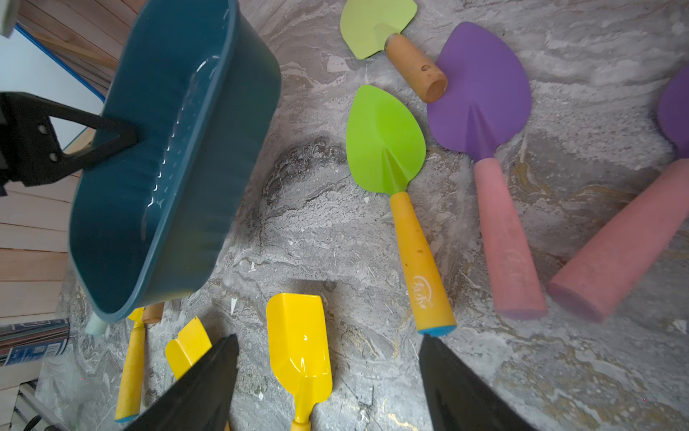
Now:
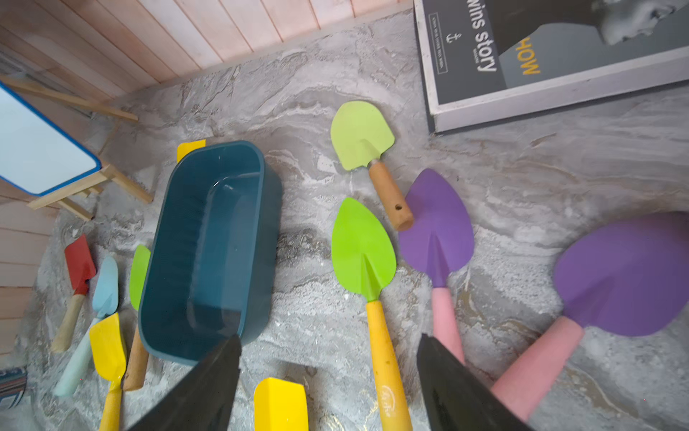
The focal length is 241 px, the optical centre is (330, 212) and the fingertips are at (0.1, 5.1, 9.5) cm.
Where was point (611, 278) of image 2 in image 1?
out of view
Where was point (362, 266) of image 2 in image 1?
[384, 161]
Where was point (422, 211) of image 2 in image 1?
[458, 77]
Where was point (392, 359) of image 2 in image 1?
[425, 248]
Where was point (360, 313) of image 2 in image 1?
[384, 214]
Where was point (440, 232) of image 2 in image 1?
[483, 98]
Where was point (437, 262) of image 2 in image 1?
[481, 132]
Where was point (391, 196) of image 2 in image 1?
[415, 60]
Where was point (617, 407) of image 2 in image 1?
out of view
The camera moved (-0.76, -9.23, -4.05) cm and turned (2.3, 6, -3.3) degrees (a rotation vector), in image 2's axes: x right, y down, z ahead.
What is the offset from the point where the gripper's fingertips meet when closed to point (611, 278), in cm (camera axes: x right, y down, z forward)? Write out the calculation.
Match in image 1: out of view, so can't triangulate
Estimated depth: about 19.5 cm
Right of the camera: about 22.8 cm
Down from the camera: about 5.0 cm
Offset = (right, down, depth) - fingertips = (22.8, 5.0, 19.5) - (0.1, 5.1, 9.5) = (22.7, -0.1, 10.0) cm
Between the fingers? no
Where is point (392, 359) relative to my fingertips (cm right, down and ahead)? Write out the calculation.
Match in image 1: (425, 248)
Lens distortion: small, but non-square pixels can throw off triangulation
Estimated depth: about 22.5 cm
Right of the camera: about 5.8 cm
Down from the camera: about 12.8 cm
Offset = (right, down, depth) - fingertips = (5.8, 12.8, 22.5) - (0.1, 5.1, 9.5) = (5.7, 7.7, 13.0) cm
Between the fingers? no
